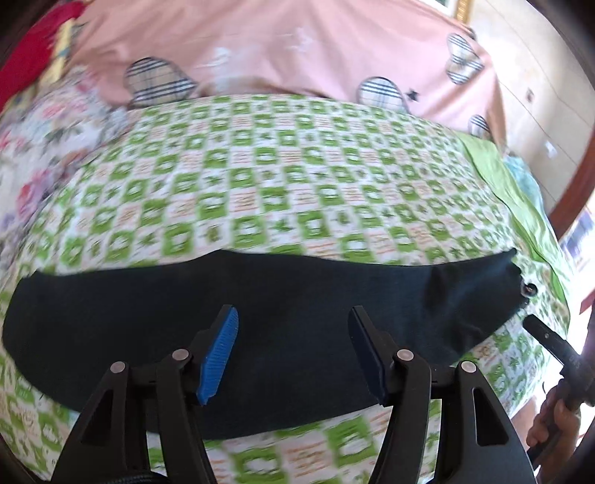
Q: From where this photo was taken, how far away is the point at column 464, row 328? Answer in centimeters. A rough figure will do. Write numbers in words.
A: Nineteen centimetres
Q: Tell me if the point at column 454, row 391 is nearer to the camera than 2.6 centimetres. (Y/N)
A: N
Q: Along the viewing direction, how far away is the point at column 301, row 270? Answer in centimeters. A rough figure will do. Write numbers in words.
A: Twenty-one centimetres
Q: Estimate the true distance between the point at column 464, row 328 and the point at column 227, row 369. Answer in centimeters. A rough figure will do. Write numbers in words.
A: Twenty-four centimetres
